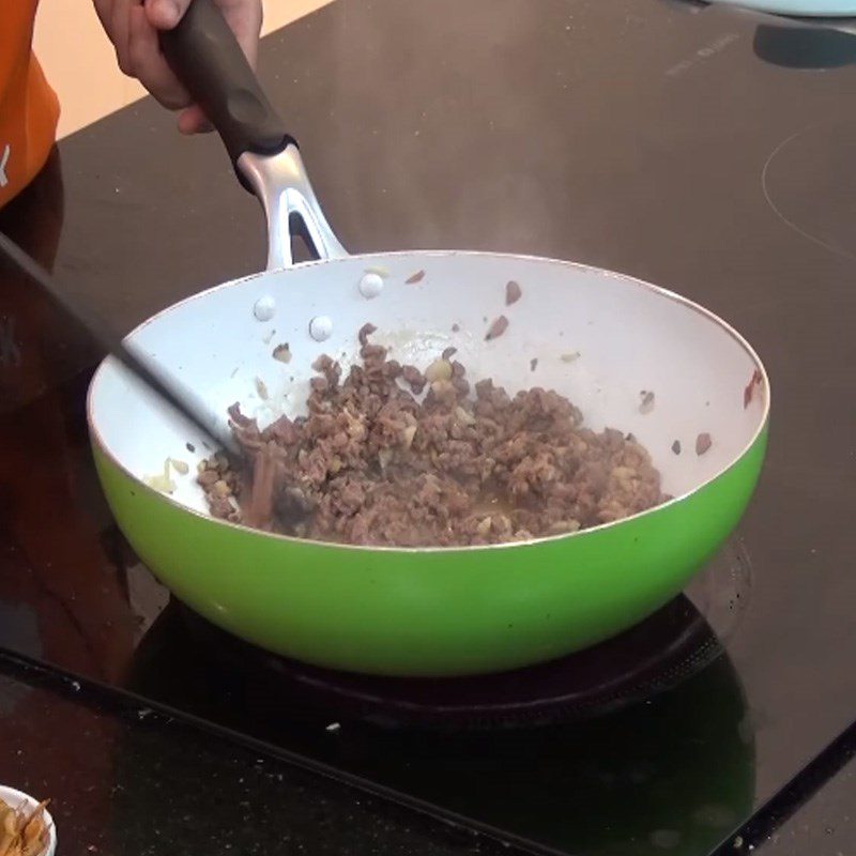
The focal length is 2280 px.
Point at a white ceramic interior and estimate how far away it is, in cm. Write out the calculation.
Location: (438, 321)
Edge pixels: (106, 364), (753, 353)
Span in pixels = sqrt((753 - 106)^2 + (364 - 353)^2) = 647 px
True span: about 27.8 cm
Distance = focal length * true span / span in pixels = 2280 * 27.8 / 647 = 98.0 cm
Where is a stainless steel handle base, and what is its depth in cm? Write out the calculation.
Location: (288, 204)
Edge pixels: (262, 154), (319, 258)
Span in pixels = sqrt((319 - 262)^2 + (258 - 154)^2) = 119 px
True span: about 5.2 cm
Distance = focal length * true span / span in pixels = 2280 * 5.2 / 119 = 99.6 cm
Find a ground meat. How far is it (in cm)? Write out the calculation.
Location: (426, 462)
Edge pixels: (204, 462), (657, 472)
Span in pixels = sqrt((657 - 204)^2 + (472 - 462)^2) = 453 px
True span: about 18.6 cm
Distance = focal length * true span / span in pixels = 2280 * 18.6 / 453 = 93.6 cm
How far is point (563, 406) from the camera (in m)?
0.967
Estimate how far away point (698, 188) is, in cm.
117.4
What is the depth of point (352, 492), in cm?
91.3
